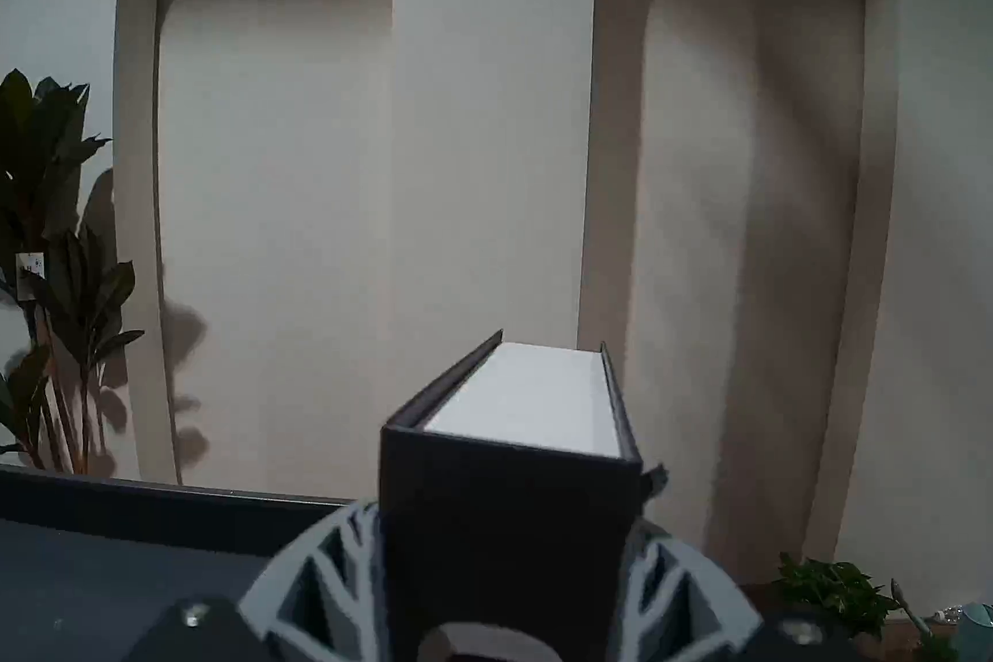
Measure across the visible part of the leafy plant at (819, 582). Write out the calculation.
Actual size: about 30.6 cm
Endpoints: (780, 561), (885, 617)
Size in the image = sqrt((885 - 780)^2 + (617 - 561)^2) = 119 px
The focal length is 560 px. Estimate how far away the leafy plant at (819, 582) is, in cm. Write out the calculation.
Distance = focal length * actual size / size in the image = 560 * 30.6 / 119 = 144.0 cm
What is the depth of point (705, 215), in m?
1.546
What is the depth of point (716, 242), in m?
1.560
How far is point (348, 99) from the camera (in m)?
1.536
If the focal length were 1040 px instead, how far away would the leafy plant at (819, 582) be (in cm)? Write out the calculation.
Distance = focal length * actual size / size in the image = 1040 * 30.6 / 119 = 267.4 cm
